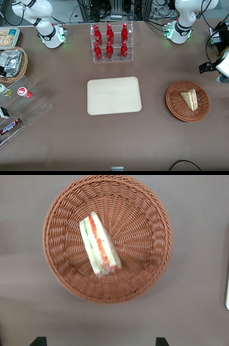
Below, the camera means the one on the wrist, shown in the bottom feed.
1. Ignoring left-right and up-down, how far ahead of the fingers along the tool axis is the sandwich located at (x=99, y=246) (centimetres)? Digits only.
23
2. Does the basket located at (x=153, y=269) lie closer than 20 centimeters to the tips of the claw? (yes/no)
No
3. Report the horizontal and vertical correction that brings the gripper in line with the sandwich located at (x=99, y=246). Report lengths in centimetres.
left by 2 / up by 9
